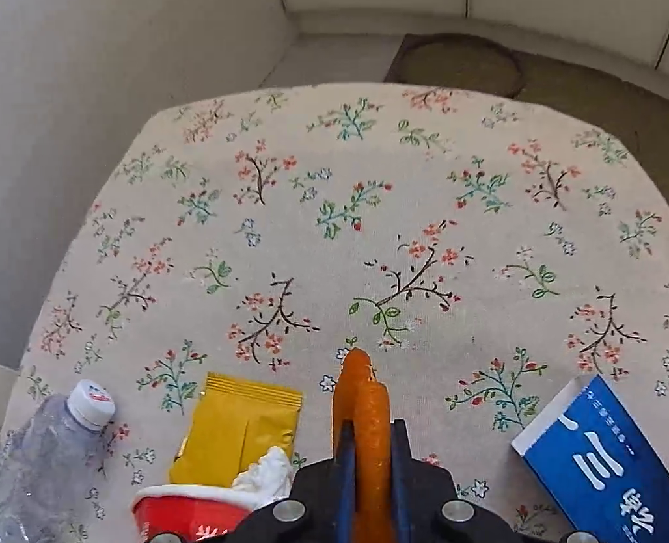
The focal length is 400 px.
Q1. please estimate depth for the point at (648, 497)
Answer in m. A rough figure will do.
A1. 0.12 metres, roughly.

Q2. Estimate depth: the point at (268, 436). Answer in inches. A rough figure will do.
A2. Roughly 8 inches from the viewpoint.

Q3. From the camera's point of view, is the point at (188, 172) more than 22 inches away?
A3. No.

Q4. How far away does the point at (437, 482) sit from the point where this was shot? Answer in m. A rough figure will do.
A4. Close to 0.08 metres.

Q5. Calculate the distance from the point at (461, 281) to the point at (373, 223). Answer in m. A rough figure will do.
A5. Roughly 0.06 metres.

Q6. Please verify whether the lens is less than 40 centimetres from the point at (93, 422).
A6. Yes.

